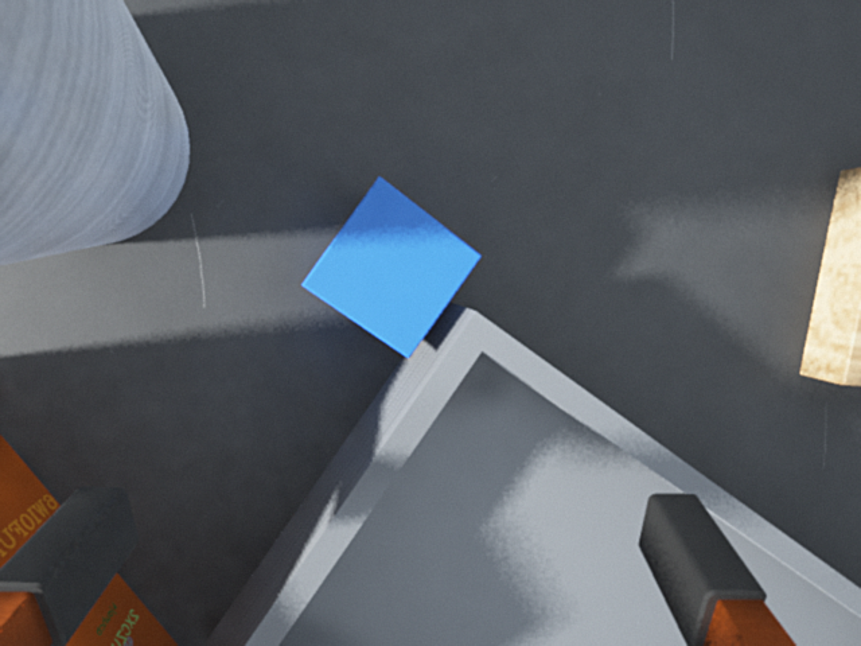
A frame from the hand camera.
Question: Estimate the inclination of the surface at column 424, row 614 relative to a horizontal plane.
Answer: Roughly 0 deg

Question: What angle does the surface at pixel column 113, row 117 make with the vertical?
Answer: Roughly 6 deg

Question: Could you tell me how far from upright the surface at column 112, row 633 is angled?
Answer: Roughly 0 deg

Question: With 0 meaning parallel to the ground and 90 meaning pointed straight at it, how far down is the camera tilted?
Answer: Roughly 76 deg

